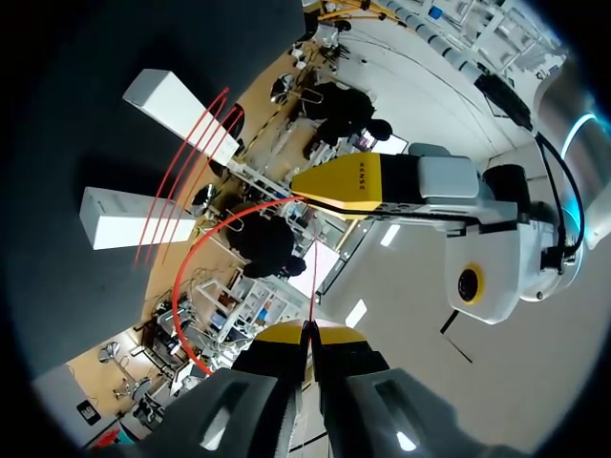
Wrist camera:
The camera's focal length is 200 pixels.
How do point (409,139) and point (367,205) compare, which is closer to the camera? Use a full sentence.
Of point (409,139) and point (367,205), the camera is closer to point (367,205).

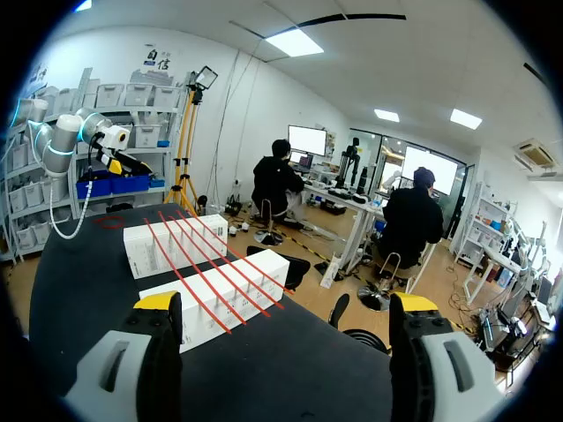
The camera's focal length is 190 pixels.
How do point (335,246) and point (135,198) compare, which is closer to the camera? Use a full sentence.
Of point (335,246) and point (135,198), the camera is closer to point (135,198).

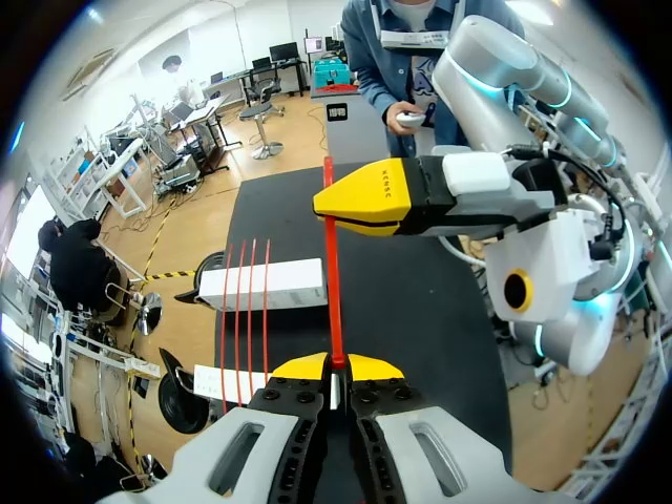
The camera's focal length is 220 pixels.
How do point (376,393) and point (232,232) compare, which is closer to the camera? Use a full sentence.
Of point (376,393) and point (232,232), the camera is closer to point (376,393).

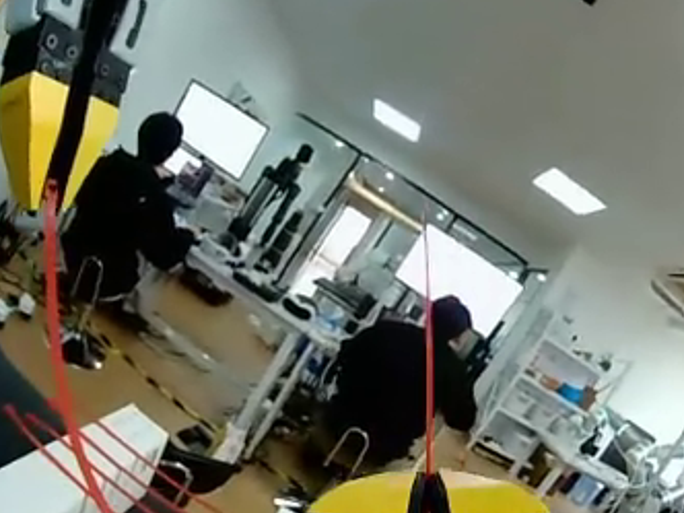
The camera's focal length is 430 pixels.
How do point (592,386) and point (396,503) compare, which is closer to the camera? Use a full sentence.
Of point (592,386) and point (396,503), the camera is closer to point (396,503).

